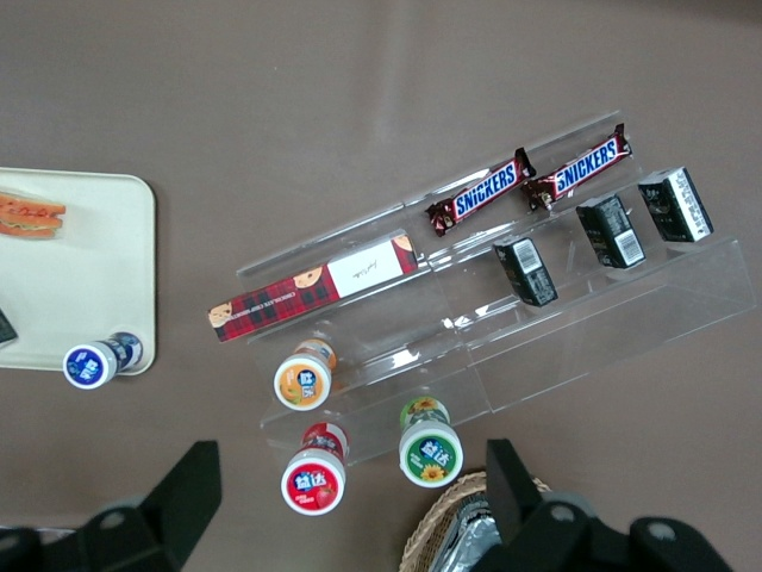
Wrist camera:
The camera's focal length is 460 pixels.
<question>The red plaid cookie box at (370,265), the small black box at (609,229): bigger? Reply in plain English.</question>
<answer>the red plaid cookie box</answer>
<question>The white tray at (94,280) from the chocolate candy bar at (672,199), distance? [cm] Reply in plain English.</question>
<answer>Looks like 69.8cm.</answer>
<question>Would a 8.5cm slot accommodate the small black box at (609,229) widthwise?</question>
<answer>yes</answer>
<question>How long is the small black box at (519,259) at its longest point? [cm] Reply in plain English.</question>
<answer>close to 7.7cm</answer>
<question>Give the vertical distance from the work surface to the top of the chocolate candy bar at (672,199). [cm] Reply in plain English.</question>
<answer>Its top is 14.1cm up.</answer>
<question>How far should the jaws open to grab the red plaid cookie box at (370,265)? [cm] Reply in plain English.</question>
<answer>Probably around 4.1cm.</answer>
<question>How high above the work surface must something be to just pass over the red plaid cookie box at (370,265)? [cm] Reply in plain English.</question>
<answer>It reaches 10.9cm.</answer>
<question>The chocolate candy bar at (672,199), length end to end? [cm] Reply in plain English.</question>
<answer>I'd put the chocolate candy bar at (672,199) at 7.8cm.</answer>
